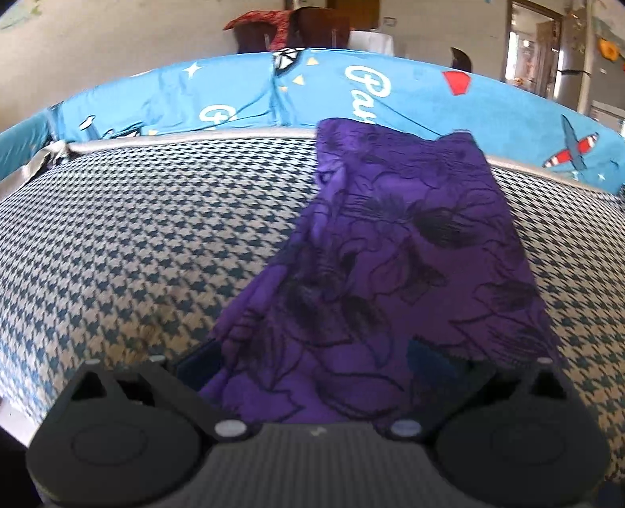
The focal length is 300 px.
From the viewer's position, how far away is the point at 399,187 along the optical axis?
28.4 centimetres

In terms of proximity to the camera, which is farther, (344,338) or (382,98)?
(382,98)

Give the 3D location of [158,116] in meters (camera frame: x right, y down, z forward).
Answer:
(-0.337, -0.307, 0.542)

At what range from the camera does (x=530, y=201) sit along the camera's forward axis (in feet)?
1.169

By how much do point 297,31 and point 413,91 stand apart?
1261 millimetres

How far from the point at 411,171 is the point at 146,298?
0.289m

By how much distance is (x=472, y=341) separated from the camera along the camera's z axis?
0.547 feet

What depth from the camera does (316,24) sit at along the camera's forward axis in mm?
1214

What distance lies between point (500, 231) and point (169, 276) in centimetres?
29.6

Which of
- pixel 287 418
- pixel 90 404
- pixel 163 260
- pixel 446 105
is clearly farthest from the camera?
pixel 446 105

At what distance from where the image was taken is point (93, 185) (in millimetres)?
408

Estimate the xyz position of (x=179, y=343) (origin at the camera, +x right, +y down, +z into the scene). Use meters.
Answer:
(-0.091, 0.060, 0.183)

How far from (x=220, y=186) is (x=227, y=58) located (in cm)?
34.0

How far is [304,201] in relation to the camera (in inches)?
13.31

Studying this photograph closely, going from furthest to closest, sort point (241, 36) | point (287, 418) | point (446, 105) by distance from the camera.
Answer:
point (241, 36), point (446, 105), point (287, 418)

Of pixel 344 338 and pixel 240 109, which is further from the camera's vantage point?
pixel 240 109

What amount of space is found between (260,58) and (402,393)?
59.0 cm

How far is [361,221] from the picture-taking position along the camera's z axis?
266 millimetres

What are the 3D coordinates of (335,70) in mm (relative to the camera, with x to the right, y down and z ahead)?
(41, -340, 475)

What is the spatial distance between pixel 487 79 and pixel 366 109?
263 millimetres

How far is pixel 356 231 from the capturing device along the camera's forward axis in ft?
0.844

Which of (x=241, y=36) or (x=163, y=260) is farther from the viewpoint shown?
(x=241, y=36)

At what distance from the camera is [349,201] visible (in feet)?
0.925
